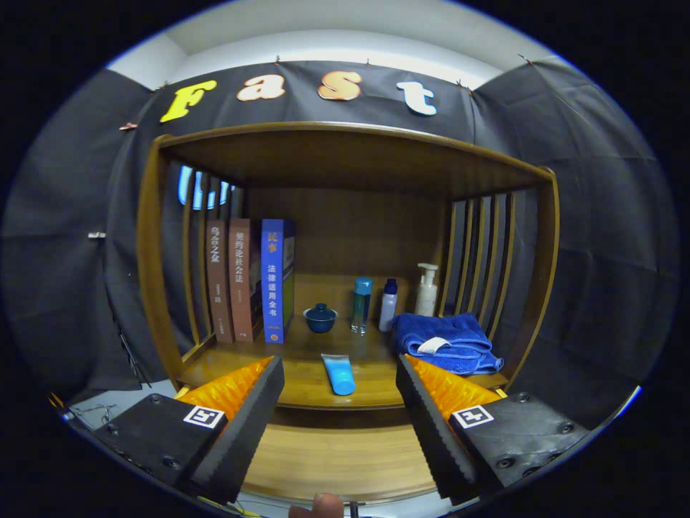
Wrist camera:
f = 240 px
Q: Where along the depth axis is the surface at (455, 258), counting from the camera?
Options: 58 millimetres | 258 millimetres | 122 millimetres | 546 millimetres
A: 546 millimetres
Q: Estimate depth: the pump bottle seen at (427, 289).
Options: 256 millimetres | 69 millimetres | 495 millimetres | 133 millimetres
A: 495 millimetres
Q: For this image, determine the depth of the light blue tube seen at (338, 375).
Options: 411 millimetres | 289 millimetres
A: 289 millimetres
Q: Is the wooden countertop seen at (302, 381) farther from the camera than the small dark blue lidded cup seen at (320, 318)?
Options: Yes | No
A: No
Q: Distance of the folded blue towel seen at (445, 342) from the lens?
Options: 143 millimetres | 65 millimetres | 313 millimetres | 686 millimetres
A: 313 millimetres
Q: Report the depth value at the teal bottle seen at (362, 303).
Options: 255 millimetres | 491 millimetres | 1817 millimetres | 945 millimetres
A: 491 millimetres
Q: Would you say the surface at (245, 117) or the wooden top shelf seen at (344, 154) is farther from the camera?
Options: the wooden top shelf seen at (344, 154) | the surface at (245, 117)
A: the surface at (245, 117)
